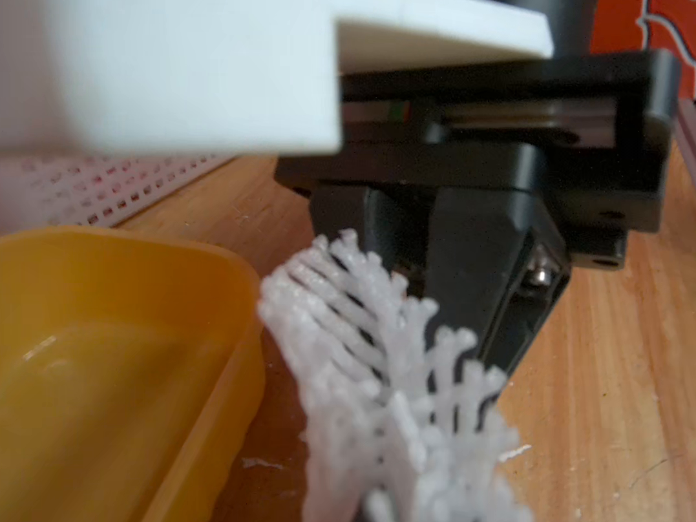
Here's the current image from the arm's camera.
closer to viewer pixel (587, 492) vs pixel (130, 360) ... pixel (587, 492)
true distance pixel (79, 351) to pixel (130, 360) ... 3 centimeters
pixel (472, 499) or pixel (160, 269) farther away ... pixel (160, 269)
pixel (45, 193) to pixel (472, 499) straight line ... 33 centimeters
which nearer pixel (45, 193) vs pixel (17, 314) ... pixel (17, 314)
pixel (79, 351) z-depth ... 27 centimeters
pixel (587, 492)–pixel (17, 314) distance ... 31 centimeters
